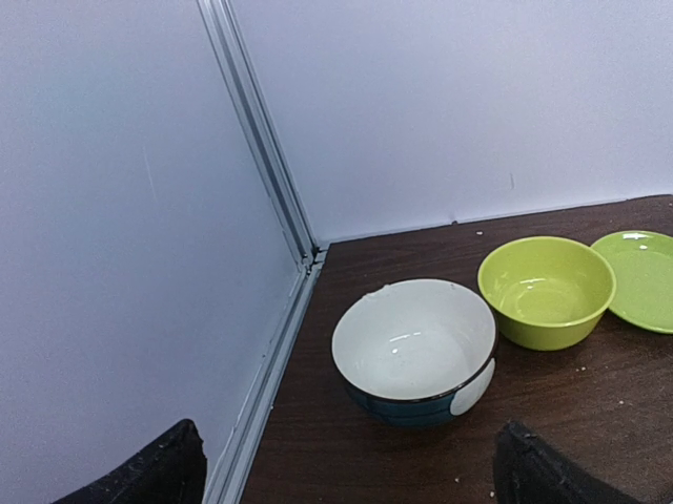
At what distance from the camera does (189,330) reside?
29.0 cm

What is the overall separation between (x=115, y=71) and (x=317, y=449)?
34.4 cm

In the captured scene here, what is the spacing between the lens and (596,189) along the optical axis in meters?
0.412

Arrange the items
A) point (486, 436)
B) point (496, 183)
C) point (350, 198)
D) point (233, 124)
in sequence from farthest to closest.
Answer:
1. point (350, 198)
2. point (496, 183)
3. point (233, 124)
4. point (486, 436)

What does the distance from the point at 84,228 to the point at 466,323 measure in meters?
0.279

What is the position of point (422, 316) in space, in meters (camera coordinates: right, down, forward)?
(0.060, 0.042, 0.270)

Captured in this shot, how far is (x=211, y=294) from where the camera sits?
0.328 metres

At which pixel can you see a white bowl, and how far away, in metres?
(415, 341), 0.269 metres

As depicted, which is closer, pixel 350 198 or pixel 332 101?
pixel 332 101

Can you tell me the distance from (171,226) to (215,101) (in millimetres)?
177

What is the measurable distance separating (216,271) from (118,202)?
5.19 inches

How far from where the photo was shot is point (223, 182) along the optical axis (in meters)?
0.372

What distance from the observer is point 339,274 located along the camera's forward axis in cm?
43.0

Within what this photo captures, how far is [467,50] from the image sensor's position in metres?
0.359

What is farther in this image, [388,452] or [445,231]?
[445,231]

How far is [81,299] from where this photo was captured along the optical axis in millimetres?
188

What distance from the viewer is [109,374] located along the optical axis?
7.86 inches

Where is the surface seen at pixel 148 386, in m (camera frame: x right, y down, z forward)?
(-0.151, 0.095, 0.231)
